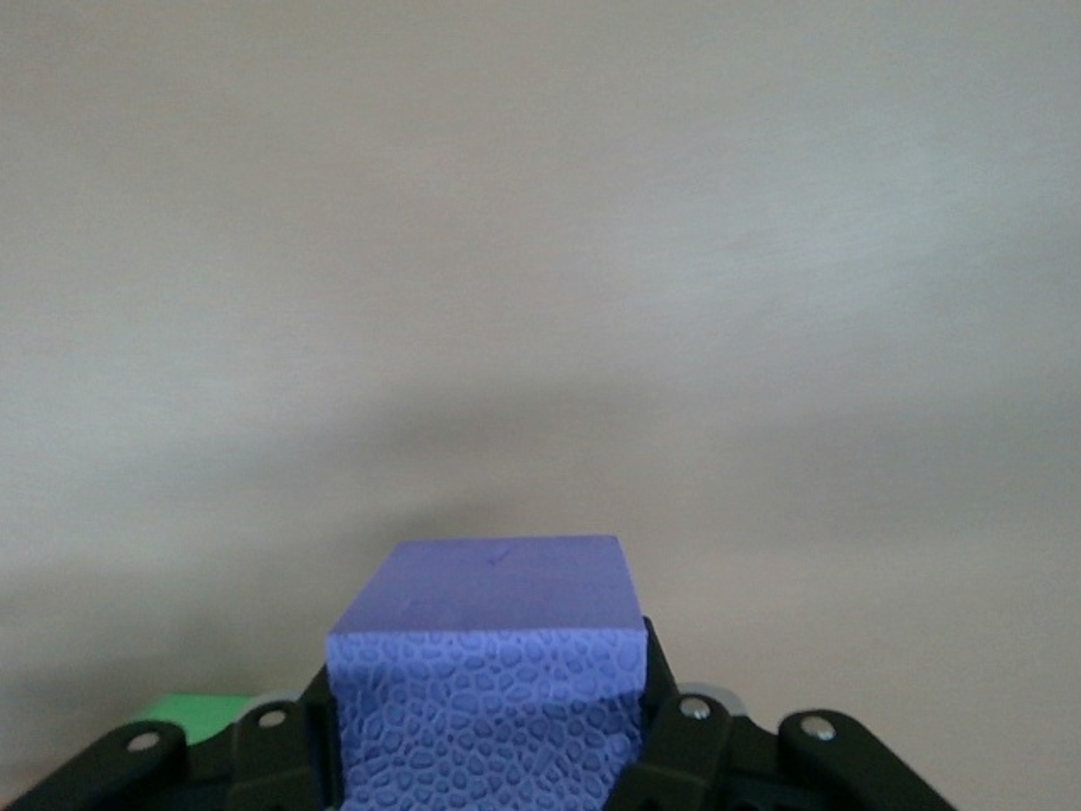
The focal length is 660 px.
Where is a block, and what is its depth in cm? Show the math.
Pixel: (485, 659)
Edges: (330, 673), (644, 673)
Apparent span = 644 - 330 = 314 px
True span ~ 5.8 cm
Distance from the camera = focal length * true span / apparent span = 660 * 5.8 / 314 = 12.2 cm
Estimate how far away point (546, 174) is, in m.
0.32
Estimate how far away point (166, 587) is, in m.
0.36
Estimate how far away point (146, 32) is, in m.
0.33
